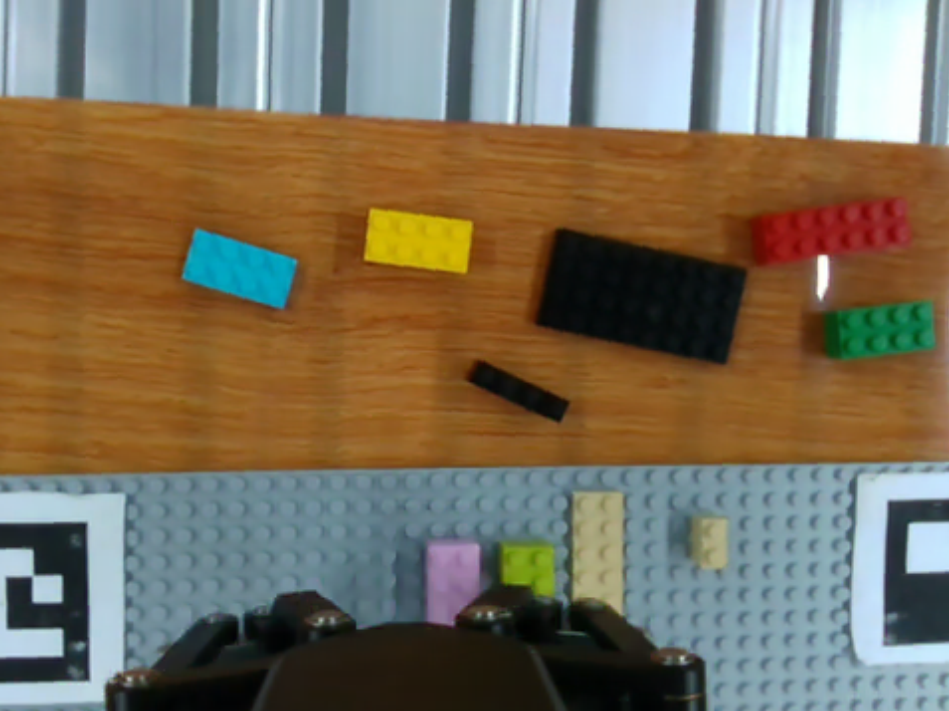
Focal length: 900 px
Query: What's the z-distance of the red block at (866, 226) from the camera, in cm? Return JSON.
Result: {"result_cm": 28.7}
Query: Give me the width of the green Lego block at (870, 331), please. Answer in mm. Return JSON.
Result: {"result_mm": 15}
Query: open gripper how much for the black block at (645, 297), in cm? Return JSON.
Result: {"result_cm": 3.0}
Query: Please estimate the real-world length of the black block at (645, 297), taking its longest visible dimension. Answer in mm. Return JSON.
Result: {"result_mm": 63}
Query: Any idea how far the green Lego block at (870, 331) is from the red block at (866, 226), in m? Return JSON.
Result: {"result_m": 0.034}
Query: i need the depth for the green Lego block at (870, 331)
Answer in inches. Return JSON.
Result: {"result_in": 11.4}
